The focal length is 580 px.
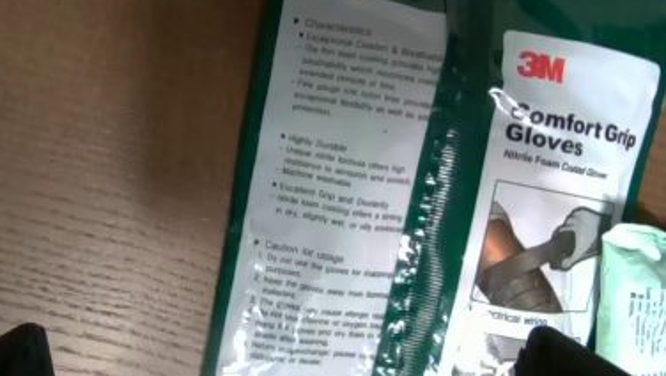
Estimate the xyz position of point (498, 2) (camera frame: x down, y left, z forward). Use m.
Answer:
(-0.058, -0.052, 0.183)

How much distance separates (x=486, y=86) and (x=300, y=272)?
0.081 metres

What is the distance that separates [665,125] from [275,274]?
14.7cm

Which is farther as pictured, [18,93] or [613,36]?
[613,36]

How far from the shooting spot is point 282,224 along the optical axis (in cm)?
17.9

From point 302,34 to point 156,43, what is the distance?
0.151 feet

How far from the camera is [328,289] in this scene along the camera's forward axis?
183mm

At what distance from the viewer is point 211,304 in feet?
0.616

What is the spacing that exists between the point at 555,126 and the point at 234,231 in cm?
10.6

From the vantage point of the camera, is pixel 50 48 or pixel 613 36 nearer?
pixel 50 48

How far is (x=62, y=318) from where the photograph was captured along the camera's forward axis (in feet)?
0.588

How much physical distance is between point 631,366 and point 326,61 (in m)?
0.138

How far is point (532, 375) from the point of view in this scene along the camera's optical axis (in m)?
0.096

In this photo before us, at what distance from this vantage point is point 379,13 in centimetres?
17.6

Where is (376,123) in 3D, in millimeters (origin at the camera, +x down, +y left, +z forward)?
(-20, -13, 177)

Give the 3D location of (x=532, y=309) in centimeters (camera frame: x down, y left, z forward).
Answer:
(3.8, -6.3, 19.2)

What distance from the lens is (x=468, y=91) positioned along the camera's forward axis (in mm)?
180

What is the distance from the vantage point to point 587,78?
0.189 meters

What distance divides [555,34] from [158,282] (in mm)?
150

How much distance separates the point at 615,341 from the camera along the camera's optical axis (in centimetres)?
19.7
